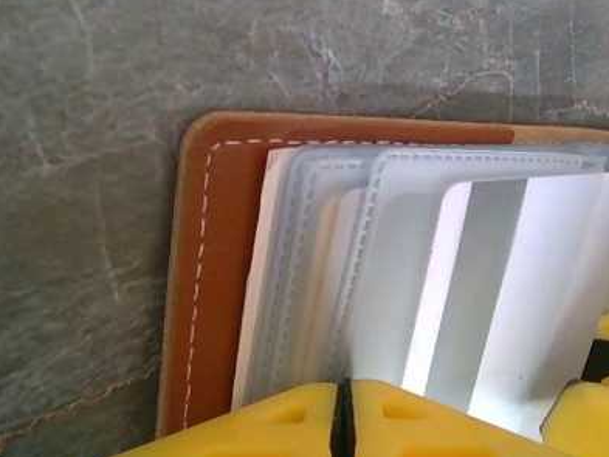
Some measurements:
> Estimate the distance that separates the card holder at (205, 274) and pixel (484, 240). Measure in inches.
That's roughly 1.9 in.
> What's the distance from my viewpoint to pixel (371, 437)? Measure in inches.
2.8 in or so.
